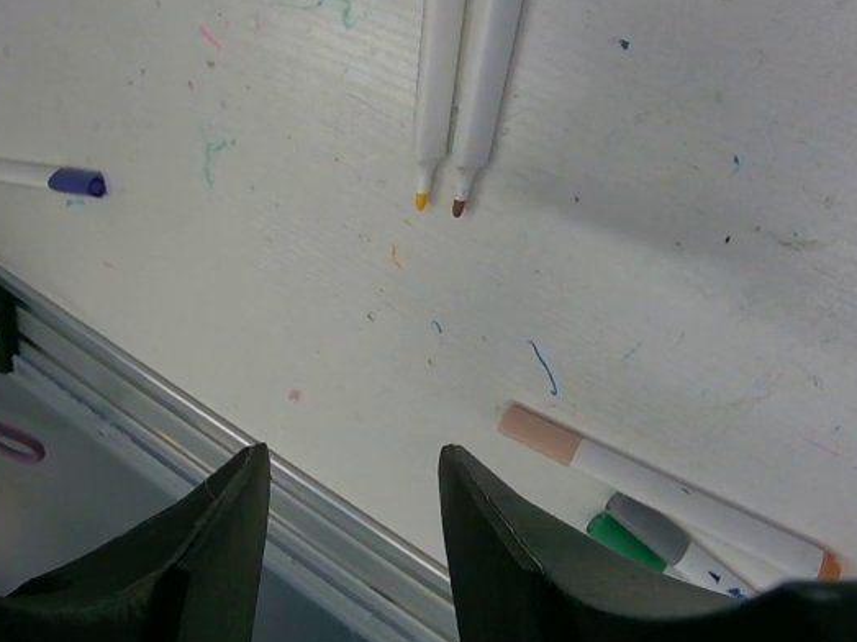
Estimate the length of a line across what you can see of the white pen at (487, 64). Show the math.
Real size ~ 1.3 cm
Edges: (468, 61), (508, 69)
Size in pixels = sqrt((508 - 468)**2 + (69 - 61)**2) = 41 px
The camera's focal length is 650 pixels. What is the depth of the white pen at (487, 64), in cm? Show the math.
Distance = focal length * real size / size in pixels = 650 * 1.3 / 41 = 20.6 cm
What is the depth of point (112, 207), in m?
0.338
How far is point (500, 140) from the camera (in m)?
0.217
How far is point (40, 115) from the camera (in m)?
0.335
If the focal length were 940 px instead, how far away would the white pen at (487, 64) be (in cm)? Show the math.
Distance = focal length * real size / size in pixels = 940 * 1.3 / 41 = 29.8 cm
